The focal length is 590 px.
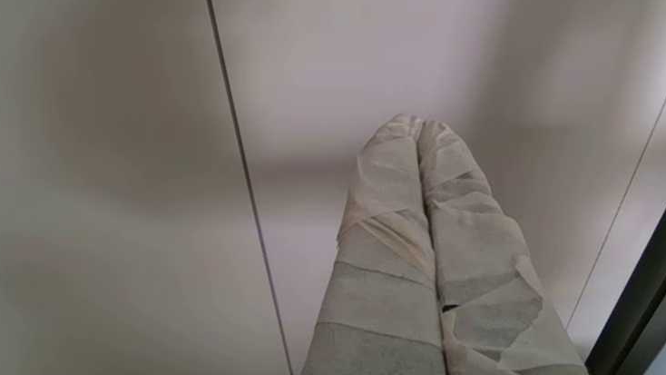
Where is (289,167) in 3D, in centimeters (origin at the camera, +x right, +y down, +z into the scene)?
(-4.9, -2.2, 65.7)

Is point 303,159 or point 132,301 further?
point 132,301

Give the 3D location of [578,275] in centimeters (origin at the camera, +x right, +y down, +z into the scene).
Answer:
(35.9, 13.0, 86.6)

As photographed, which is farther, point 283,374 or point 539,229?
point 283,374

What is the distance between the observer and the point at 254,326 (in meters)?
0.898

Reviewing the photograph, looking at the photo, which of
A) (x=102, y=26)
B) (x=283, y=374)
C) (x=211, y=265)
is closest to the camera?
(x=102, y=26)

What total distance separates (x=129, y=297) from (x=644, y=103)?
2.217 ft

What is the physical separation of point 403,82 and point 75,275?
18.77 inches

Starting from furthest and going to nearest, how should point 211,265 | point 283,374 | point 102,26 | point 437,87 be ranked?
point 283,374 > point 211,265 > point 437,87 > point 102,26

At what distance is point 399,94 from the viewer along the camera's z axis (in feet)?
1.952

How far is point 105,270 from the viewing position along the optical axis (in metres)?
0.756

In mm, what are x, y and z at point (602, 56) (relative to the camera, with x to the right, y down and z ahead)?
(265, -130, 577)

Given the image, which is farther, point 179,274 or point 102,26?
point 179,274

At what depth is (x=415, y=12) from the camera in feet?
1.729

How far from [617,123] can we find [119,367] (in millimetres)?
795

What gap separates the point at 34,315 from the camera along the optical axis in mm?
813

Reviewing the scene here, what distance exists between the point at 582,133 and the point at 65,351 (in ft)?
2.534

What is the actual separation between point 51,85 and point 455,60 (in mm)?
375

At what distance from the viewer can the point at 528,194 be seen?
0.725 m

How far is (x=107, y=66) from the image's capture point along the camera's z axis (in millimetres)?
540

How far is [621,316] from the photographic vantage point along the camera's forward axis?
0.982 meters

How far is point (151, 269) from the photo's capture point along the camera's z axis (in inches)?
30.19

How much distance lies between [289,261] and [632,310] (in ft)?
1.884
